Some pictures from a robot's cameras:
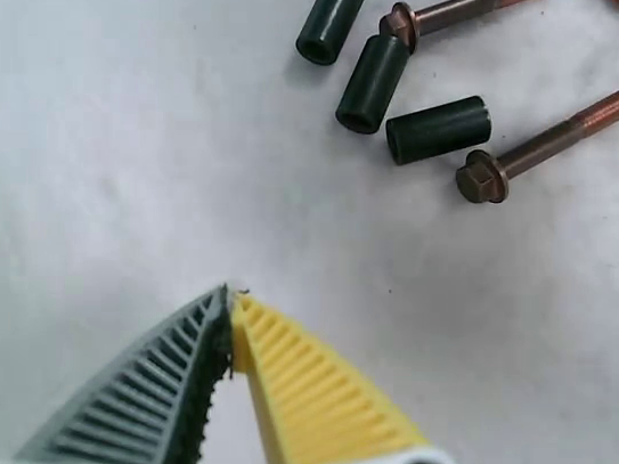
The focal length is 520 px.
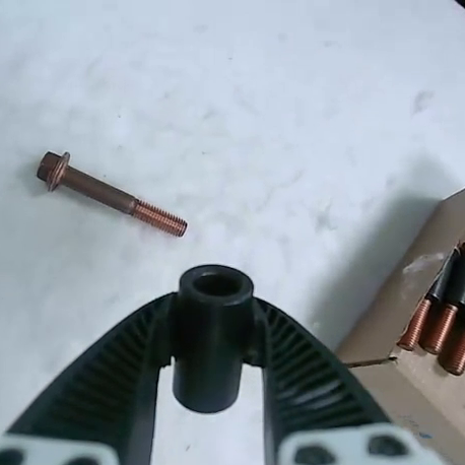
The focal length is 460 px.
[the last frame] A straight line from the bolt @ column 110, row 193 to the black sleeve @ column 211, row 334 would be 5 inches long.
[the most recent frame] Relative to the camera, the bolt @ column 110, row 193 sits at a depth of 9 inches.
